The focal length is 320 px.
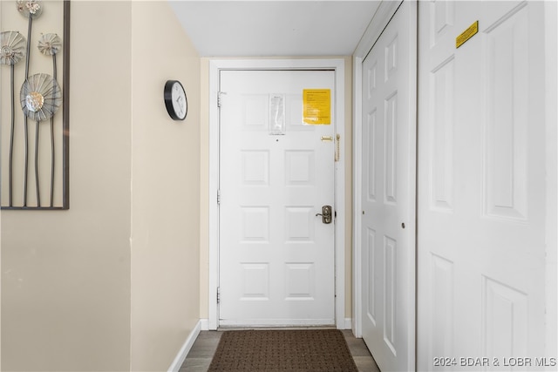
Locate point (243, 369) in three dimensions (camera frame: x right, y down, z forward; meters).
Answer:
(-0.22, 1.13, 1.99)

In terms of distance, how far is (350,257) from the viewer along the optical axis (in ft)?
8.29

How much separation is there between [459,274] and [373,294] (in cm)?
98

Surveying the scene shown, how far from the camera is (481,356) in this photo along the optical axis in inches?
42.2

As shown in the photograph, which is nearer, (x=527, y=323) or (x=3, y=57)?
(x=527, y=323)

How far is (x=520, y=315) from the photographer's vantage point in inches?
35.6

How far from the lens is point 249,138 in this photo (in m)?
2.55

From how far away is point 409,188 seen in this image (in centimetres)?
152

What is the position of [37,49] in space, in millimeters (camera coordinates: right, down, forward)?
(-1021, -577, 1365)

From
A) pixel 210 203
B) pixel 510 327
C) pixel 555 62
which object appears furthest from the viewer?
pixel 210 203

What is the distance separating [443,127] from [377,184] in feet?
2.44

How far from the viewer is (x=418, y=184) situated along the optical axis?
59.0 inches

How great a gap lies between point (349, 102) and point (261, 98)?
0.69 m

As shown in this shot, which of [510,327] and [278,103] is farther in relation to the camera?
[278,103]

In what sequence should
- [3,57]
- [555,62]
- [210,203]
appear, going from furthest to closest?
[210,203], [3,57], [555,62]

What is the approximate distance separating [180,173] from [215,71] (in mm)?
951

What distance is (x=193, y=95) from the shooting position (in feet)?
7.75

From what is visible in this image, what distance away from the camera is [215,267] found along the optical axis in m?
2.54

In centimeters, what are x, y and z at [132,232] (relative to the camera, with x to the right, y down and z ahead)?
(-63, 20, 140)

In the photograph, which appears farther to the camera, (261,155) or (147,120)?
(261,155)

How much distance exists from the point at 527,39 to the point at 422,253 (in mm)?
934

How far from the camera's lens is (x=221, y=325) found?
8.40 ft

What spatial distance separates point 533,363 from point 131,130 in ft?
5.16
